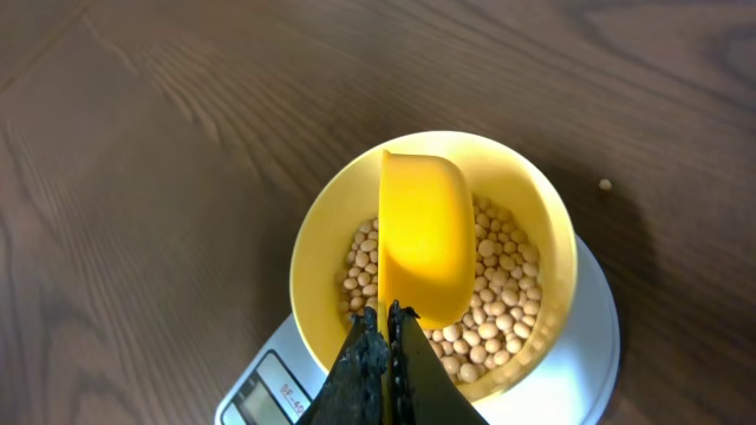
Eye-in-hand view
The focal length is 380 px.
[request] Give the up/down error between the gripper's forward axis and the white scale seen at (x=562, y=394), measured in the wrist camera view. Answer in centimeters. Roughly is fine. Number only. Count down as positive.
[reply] +6
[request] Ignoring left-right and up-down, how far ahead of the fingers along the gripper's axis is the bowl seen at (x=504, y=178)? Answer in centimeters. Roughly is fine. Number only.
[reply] 9
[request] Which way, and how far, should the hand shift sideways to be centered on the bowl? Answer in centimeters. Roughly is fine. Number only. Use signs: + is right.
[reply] +6
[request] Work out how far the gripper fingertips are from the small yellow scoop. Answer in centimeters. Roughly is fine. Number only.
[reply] 3
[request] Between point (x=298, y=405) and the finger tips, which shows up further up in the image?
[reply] the finger tips
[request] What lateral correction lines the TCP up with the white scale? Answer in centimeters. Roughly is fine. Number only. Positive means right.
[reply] +8
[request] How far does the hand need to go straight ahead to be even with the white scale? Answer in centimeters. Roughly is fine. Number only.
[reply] 4
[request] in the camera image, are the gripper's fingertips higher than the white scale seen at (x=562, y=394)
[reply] yes
